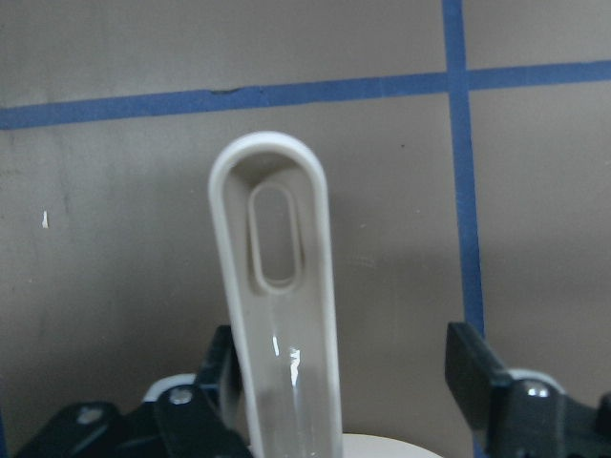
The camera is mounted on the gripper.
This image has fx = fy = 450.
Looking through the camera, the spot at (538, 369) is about 22.4 cm away.
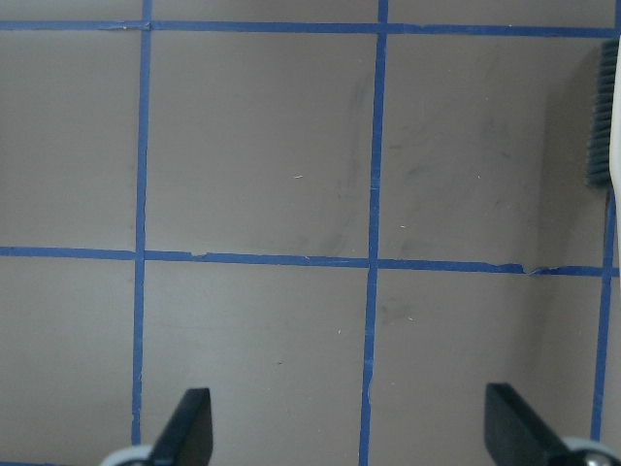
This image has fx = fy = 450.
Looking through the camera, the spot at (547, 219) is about 45.6 cm away.
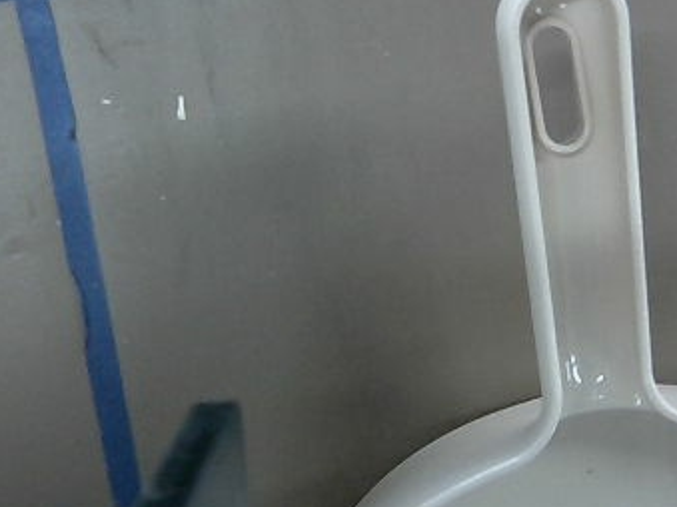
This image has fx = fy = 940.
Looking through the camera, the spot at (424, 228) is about 31.2 cm away.
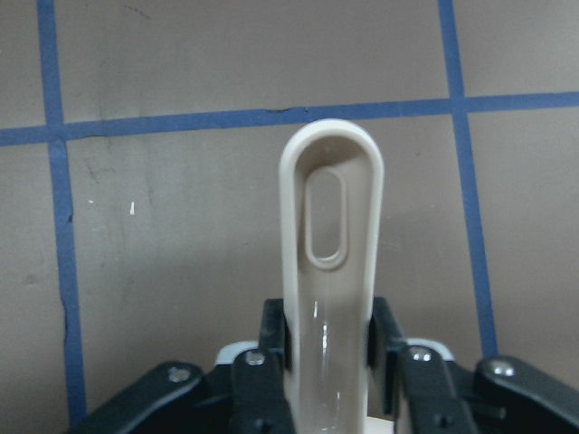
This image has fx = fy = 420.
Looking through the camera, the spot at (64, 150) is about 24.2 cm away.
